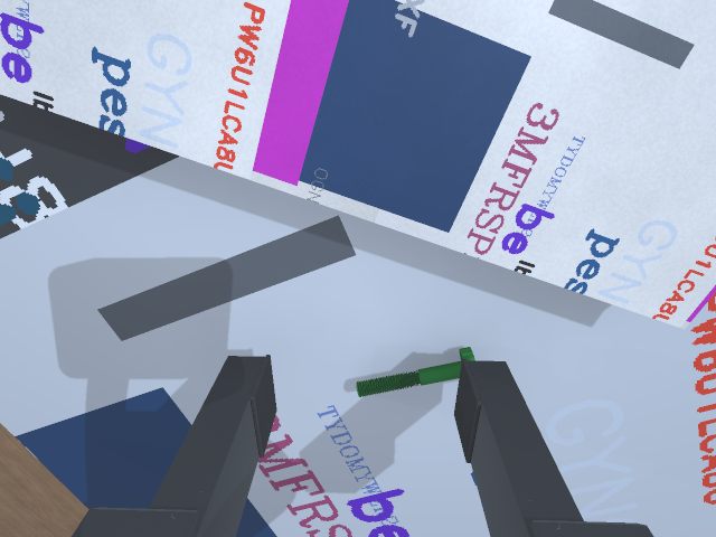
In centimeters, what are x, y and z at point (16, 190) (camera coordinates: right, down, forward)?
(-11.1, -2.5, 12.5)

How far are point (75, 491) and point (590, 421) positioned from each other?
23.7 centimetres

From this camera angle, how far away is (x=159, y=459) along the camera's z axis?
0.570 feet

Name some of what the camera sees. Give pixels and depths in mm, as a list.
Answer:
- bolt (411, 379): 140 mm

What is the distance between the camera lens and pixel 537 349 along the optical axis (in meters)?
0.143

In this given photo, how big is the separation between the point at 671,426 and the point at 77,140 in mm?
240

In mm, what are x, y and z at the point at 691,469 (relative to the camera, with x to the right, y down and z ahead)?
(144, 87, 166)

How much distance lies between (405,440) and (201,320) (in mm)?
97

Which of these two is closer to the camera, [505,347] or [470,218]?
[470,218]

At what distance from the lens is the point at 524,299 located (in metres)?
0.135

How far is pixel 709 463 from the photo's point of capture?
6.45 inches

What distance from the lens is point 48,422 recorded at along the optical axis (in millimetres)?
167

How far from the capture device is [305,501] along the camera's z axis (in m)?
0.182

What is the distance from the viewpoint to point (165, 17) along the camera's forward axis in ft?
0.277

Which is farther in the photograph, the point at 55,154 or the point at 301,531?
the point at 301,531

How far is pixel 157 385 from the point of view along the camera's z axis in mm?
156

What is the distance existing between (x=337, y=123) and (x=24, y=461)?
5.171 feet

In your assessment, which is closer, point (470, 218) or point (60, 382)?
point (470, 218)
